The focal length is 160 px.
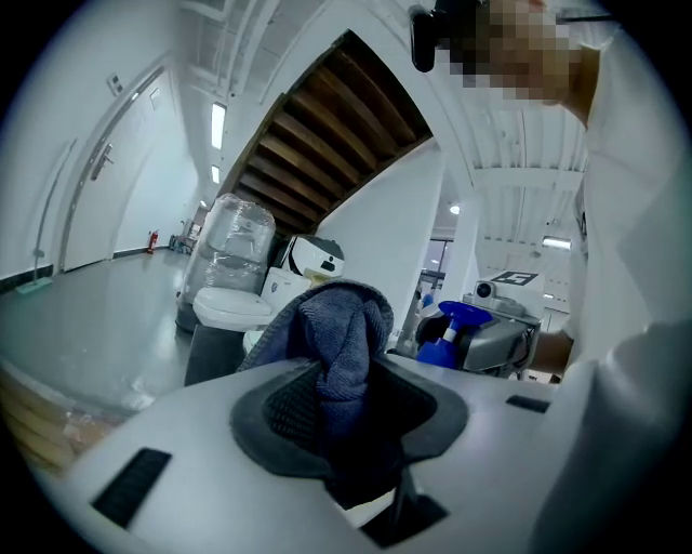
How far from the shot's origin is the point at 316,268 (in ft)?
4.650

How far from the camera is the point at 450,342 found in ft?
0.331

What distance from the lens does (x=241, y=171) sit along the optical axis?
145.4 centimetres

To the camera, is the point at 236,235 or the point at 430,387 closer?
the point at 430,387

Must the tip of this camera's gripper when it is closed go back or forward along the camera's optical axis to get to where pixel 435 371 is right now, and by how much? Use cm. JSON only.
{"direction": "back", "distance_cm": 4.2}

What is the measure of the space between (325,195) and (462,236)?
183.4 centimetres

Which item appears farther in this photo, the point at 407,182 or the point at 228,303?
the point at 407,182

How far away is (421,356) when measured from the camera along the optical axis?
0.111m

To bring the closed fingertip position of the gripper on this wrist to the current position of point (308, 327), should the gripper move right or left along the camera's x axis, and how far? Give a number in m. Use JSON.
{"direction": "left", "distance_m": 0.026}

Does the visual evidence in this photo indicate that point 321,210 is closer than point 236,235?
No

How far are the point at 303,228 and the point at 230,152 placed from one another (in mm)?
2439

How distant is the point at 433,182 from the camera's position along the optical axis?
4.300 feet

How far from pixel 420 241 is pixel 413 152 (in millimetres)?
1236

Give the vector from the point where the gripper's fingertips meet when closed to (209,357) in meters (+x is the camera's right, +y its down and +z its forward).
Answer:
(-0.236, 0.081, 0.099)

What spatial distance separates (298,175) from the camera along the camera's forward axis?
1.741 m

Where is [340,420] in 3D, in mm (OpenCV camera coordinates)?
(-3, 78, 72)

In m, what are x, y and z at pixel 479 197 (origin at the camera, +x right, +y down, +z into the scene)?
(1.749, -1.046, 1.658)

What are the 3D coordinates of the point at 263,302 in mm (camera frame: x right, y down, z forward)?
(-522, 160, 964)

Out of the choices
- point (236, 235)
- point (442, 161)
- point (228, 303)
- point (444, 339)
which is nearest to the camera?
point (444, 339)

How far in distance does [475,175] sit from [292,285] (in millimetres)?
2210

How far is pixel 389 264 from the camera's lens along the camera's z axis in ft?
4.680

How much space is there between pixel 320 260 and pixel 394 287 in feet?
2.244

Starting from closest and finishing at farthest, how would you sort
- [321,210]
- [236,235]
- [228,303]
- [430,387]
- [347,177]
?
[430,387], [228,303], [236,235], [347,177], [321,210]

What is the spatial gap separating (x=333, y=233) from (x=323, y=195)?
1.738ft

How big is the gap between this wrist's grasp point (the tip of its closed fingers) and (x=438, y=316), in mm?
69

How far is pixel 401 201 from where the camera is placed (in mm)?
1517

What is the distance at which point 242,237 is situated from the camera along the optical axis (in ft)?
3.546
